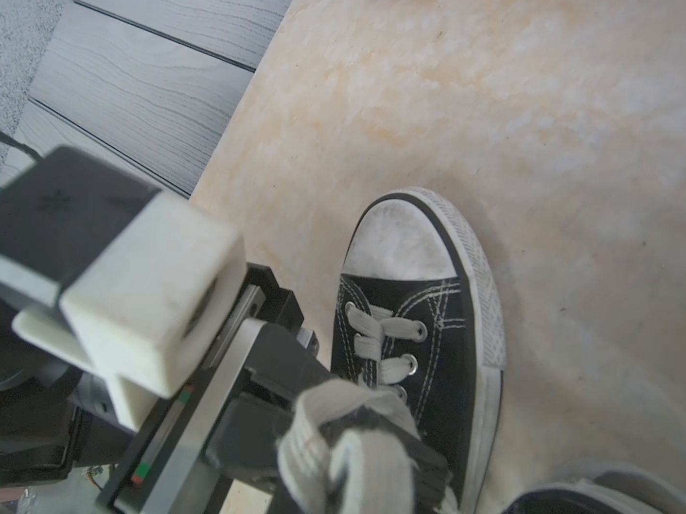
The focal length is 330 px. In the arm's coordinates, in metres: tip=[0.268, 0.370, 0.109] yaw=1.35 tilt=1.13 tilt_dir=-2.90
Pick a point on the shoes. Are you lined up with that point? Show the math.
Shoes: pixel (446, 335)
Where the gripper would land if lowered vertically: (432, 425)
Offset right in the image ~ 0.011 m
Offset up in the image ~ 0.032 m
Image right, in the arm's axes = (cos(yaw), sin(yaw)) = (cos(1.35), sin(1.35)) = (0.219, 0.976)
Image up, in the arm's axes = (-sin(yaw), cos(yaw)) = (-0.976, 0.219)
Move = offset right * image right + offset up * image up = 0.011 * (0.219, 0.976) + 0.032 * (-0.976, 0.219) = (-0.029, 0.018) m
New position = tip + move = (0.268, 0.370) + (-0.029, 0.018) = (0.239, 0.388) m
Distance to move = sqrt((-0.029)**2 + 0.018**2) = 0.034 m
Lined up (within 0.02 m)? 0.034 >= 0.02, so no
